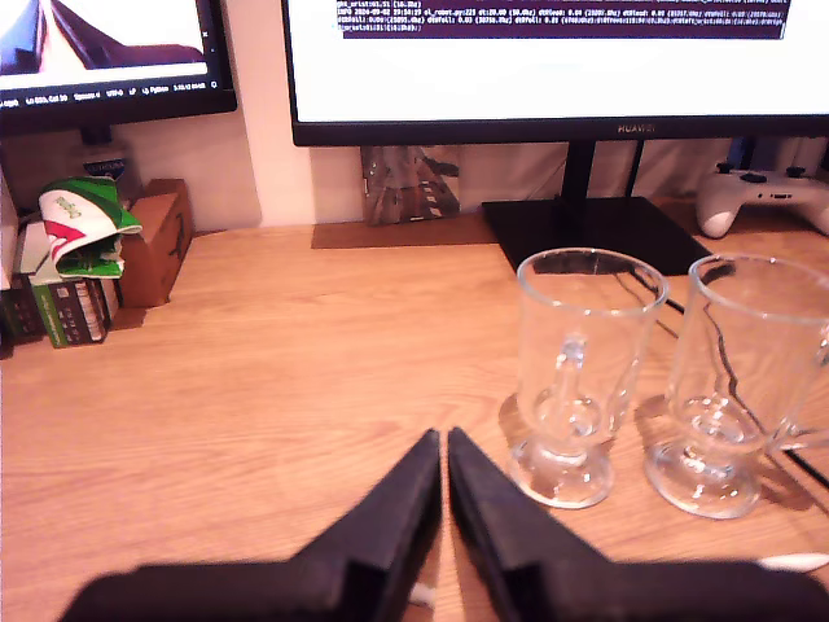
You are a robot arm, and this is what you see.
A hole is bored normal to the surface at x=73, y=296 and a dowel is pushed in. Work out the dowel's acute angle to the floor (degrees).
3
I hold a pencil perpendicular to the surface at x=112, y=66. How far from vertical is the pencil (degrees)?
90
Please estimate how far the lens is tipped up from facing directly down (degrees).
60
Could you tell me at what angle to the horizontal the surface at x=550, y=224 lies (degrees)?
1
